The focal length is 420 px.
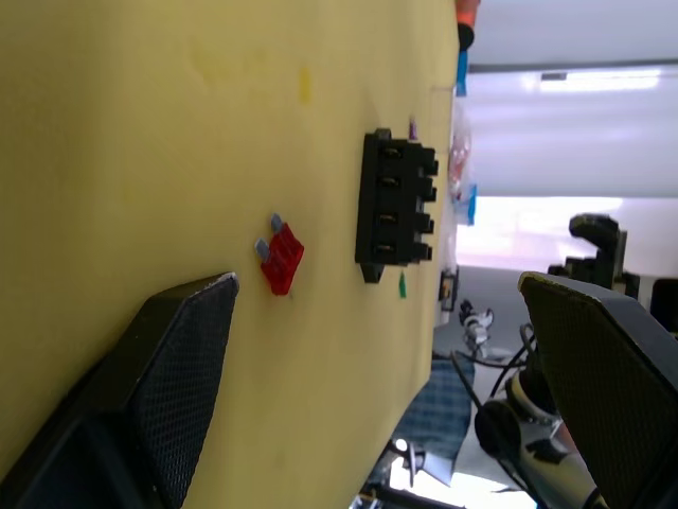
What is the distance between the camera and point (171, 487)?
6.5 centimetres

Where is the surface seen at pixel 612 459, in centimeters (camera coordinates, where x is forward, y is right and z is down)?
(6.7, 4.5, 3.5)

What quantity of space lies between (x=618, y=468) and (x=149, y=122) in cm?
10.0

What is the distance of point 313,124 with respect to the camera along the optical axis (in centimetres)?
14.6

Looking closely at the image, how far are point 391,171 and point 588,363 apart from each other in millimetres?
147

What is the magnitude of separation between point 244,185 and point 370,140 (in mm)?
118

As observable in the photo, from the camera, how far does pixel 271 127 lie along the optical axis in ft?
0.392

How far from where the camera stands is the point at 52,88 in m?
0.060

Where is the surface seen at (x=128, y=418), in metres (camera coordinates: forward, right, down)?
(0.056, -0.029, 0.023)

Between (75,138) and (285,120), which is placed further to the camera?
(285,120)

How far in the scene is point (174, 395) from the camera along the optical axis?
66 mm

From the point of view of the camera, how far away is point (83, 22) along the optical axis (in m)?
0.063

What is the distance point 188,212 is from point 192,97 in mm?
24

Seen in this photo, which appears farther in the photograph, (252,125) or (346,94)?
(346,94)

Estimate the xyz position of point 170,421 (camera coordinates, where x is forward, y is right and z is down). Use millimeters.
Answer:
(65, -27, 27)

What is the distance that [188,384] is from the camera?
71 mm

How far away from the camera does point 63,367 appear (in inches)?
2.38

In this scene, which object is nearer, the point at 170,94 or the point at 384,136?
the point at 170,94

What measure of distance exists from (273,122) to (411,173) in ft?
0.344

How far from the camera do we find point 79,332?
0.063m

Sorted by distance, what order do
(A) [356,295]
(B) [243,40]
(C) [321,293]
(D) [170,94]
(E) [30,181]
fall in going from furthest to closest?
(A) [356,295] > (C) [321,293] > (B) [243,40] > (D) [170,94] > (E) [30,181]

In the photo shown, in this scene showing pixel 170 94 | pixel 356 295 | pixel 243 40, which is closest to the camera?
pixel 170 94

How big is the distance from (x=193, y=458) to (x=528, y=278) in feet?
0.267
